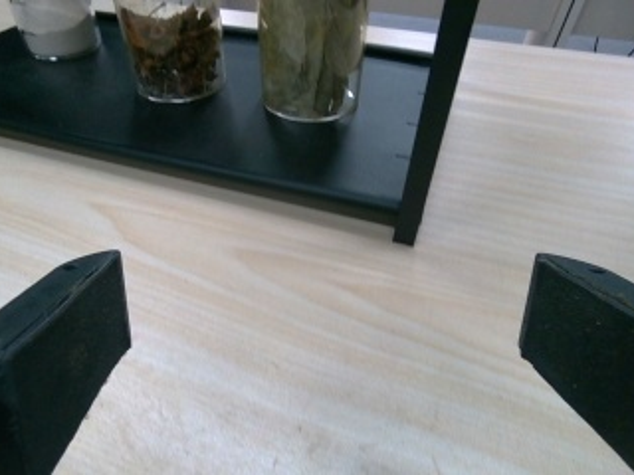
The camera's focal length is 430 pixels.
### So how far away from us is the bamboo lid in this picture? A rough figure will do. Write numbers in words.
not in frame

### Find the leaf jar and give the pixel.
314,56

